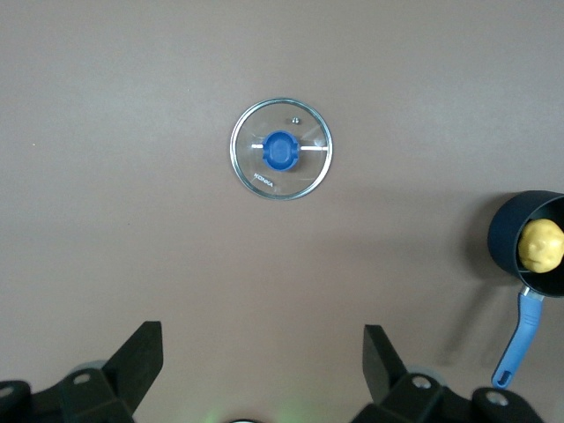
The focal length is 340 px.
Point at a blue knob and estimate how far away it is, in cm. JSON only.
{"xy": [280, 145], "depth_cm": 52.6}
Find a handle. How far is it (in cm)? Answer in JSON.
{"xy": [530, 300], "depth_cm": 55.4}
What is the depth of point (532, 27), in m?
0.547
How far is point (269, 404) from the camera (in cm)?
68.3
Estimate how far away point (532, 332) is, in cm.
55.2
